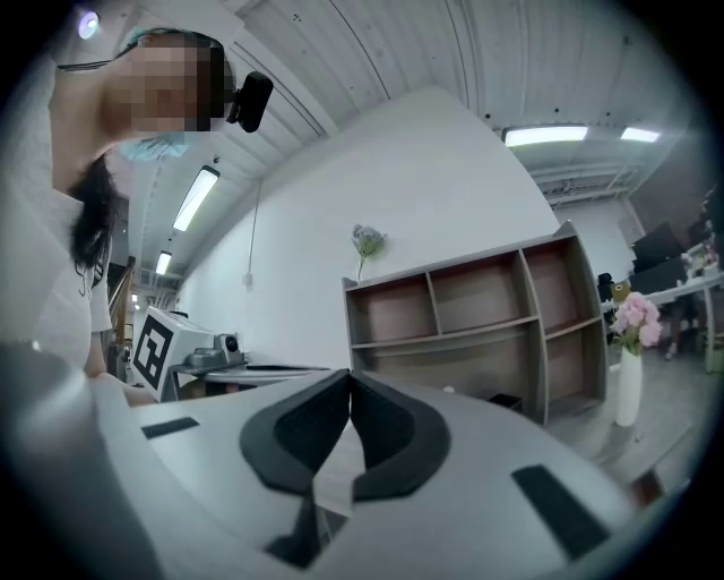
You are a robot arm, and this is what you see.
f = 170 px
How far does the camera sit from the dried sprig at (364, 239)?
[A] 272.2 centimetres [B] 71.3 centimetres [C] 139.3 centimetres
B
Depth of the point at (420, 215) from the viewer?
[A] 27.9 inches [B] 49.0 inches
A
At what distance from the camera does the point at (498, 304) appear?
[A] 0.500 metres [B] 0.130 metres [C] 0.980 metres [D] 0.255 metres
A
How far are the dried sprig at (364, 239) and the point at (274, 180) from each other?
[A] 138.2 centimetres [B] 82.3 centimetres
A
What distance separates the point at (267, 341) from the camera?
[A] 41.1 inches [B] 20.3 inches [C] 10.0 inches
A
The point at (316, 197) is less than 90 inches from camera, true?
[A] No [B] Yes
B
